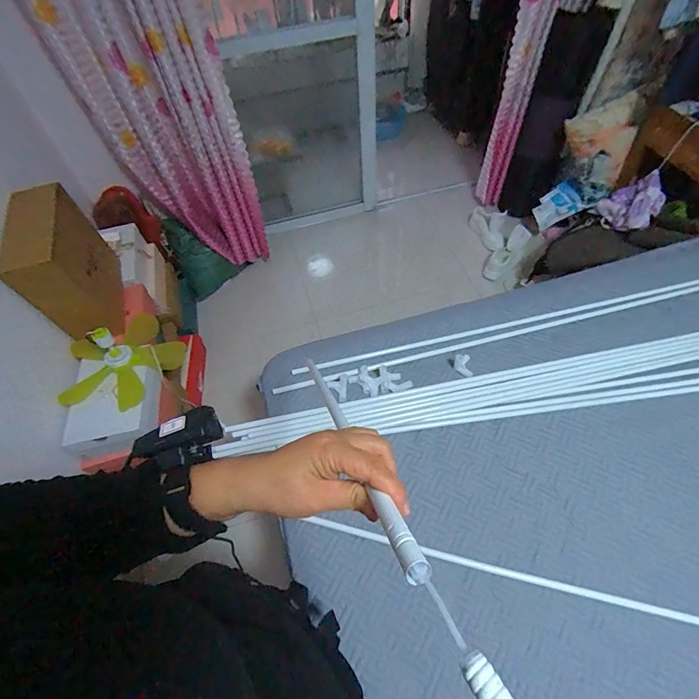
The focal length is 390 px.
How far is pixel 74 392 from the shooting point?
112.2cm

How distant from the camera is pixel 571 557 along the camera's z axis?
771 mm

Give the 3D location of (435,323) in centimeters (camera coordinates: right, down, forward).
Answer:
(24.6, -7.6, 111.8)

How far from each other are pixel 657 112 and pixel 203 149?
1832mm

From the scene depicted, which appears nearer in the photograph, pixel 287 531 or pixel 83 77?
pixel 287 531

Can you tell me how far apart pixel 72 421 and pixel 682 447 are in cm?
157.4

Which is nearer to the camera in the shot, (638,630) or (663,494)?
(638,630)

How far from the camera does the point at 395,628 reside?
727mm

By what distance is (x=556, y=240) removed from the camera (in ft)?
5.59

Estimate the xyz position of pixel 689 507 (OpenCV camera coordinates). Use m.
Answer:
(0.715, 0.332, 0.818)

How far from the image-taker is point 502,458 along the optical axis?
90.3cm

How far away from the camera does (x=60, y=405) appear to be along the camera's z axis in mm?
1106

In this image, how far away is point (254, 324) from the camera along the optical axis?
1926 millimetres

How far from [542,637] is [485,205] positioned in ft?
6.78

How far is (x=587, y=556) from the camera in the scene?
2.530 feet

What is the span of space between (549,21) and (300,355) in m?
1.77

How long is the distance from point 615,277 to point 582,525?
79.2cm

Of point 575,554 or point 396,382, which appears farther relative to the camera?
point 396,382

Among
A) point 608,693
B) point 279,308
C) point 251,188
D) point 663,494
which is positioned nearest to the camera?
point 608,693

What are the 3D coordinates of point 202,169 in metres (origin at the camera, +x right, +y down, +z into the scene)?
(-0.620, -0.760, 1.646)

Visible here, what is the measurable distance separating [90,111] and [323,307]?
1.20m

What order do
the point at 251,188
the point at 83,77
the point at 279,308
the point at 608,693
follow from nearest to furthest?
the point at 608,693 < the point at 83,77 < the point at 251,188 < the point at 279,308

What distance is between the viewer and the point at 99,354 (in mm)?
1223
